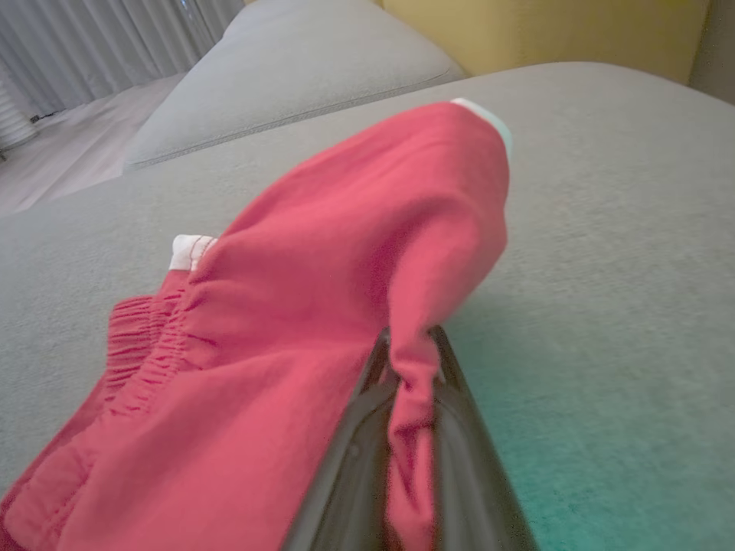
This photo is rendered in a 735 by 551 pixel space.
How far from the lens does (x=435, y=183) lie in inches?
3.40

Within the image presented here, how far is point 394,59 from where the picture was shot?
59.8 centimetres

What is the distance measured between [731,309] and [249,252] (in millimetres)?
172

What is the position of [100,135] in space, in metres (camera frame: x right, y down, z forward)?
(-1.499, -0.784, 2.308)

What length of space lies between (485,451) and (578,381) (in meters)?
0.09

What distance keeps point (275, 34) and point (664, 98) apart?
88.6 centimetres

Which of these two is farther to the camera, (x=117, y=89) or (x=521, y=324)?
(x=117, y=89)

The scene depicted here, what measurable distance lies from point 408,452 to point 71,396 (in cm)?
17.5

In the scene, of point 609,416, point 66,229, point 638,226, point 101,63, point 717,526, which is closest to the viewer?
point 717,526

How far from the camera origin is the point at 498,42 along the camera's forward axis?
1.759ft

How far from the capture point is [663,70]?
523 millimetres

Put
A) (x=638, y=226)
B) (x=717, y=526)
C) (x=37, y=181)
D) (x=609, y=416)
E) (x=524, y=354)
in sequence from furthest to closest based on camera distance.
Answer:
(x=37, y=181), (x=638, y=226), (x=524, y=354), (x=609, y=416), (x=717, y=526)

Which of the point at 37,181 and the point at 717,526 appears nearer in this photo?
the point at 717,526

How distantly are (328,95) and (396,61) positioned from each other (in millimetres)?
121

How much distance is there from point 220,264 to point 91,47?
408.4 cm

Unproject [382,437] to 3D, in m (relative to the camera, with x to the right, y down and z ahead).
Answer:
(0.003, 0.030, 0.067)

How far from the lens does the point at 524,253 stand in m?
0.17

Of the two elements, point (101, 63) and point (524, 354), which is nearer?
point (524, 354)

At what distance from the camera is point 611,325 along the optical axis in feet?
0.44

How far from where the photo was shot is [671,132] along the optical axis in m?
0.22

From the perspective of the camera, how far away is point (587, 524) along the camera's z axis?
0.09 meters

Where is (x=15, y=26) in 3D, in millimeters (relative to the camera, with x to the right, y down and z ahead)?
(-2594, -1840, 3002)

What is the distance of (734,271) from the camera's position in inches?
5.41
